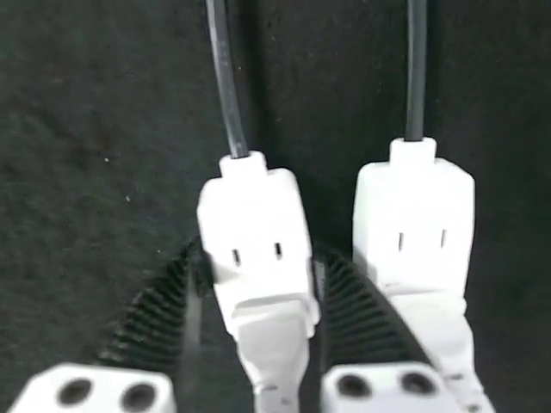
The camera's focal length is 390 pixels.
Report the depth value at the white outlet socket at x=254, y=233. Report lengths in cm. 11.1 centimeters.
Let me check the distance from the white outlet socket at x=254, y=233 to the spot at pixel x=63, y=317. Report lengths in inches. 3.6 inches.
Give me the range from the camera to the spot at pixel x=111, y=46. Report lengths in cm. 11.5 centimeters.
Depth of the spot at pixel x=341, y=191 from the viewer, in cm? 13.4 centimeters.
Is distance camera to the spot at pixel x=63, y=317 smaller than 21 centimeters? Yes.
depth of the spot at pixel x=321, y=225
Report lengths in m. 0.139 meters.
